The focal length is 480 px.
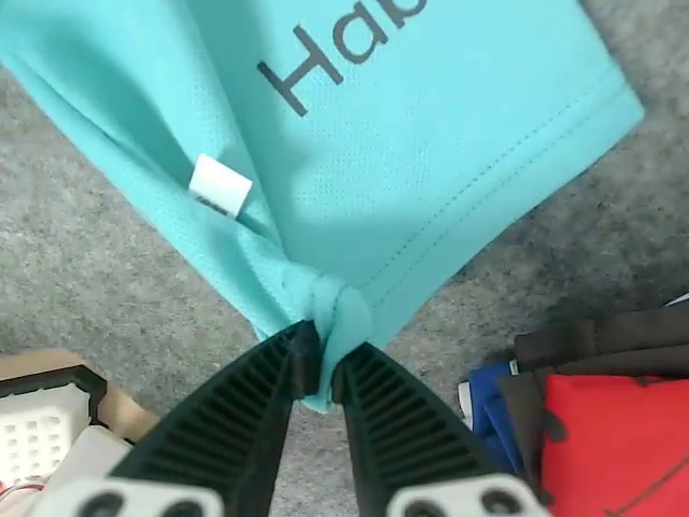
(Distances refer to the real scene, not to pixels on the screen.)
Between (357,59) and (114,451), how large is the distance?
0.188 metres

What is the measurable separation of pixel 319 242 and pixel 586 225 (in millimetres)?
94

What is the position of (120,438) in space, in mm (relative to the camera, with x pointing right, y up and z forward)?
(-106, -81, 220)

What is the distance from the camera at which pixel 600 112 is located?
0.469ft

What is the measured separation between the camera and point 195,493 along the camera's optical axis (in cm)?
7.1

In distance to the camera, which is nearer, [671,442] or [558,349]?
[671,442]

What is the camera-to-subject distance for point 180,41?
132 millimetres

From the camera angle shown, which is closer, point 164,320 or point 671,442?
point 671,442

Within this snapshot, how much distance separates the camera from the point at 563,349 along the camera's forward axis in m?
0.158

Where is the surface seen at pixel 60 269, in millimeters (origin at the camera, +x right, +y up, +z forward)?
(-115, -4, 191)

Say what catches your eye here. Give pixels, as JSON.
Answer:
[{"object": "small white label", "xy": [222, 185]}]

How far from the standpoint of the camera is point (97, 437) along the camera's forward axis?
0.697ft

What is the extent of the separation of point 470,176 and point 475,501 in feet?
0.335

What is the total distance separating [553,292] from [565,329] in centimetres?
2.4

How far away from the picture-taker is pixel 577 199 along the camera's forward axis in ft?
0.548

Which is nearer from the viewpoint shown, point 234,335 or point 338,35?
point 338,35

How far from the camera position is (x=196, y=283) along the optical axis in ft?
0.624

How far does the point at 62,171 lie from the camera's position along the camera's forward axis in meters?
0.172
